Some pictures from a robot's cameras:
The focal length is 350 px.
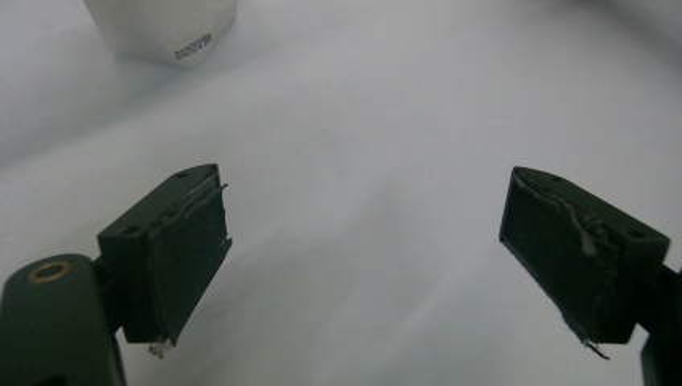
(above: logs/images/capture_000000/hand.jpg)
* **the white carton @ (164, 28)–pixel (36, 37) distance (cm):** 6.2
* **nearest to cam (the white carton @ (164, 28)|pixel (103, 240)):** pixel (103, 240)
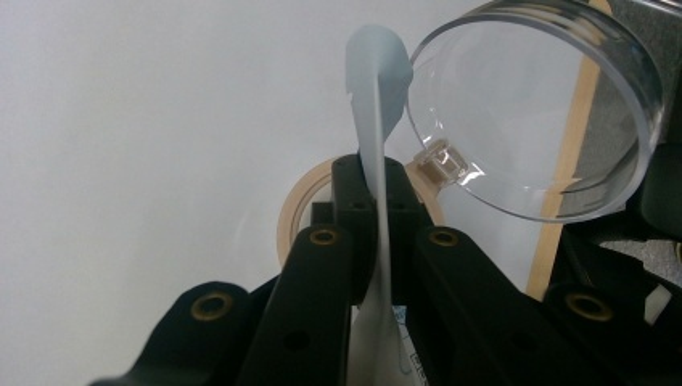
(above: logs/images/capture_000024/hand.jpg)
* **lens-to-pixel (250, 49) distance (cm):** 26.4
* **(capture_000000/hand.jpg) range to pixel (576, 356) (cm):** 13.5
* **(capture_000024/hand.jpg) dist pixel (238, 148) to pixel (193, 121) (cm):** 3.9
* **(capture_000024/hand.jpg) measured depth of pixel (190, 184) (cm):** 25.0
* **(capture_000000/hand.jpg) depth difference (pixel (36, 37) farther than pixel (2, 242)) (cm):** 4.4
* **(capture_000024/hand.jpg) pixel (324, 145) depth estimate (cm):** 26.1
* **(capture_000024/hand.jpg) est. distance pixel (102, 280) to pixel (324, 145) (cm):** 18.1
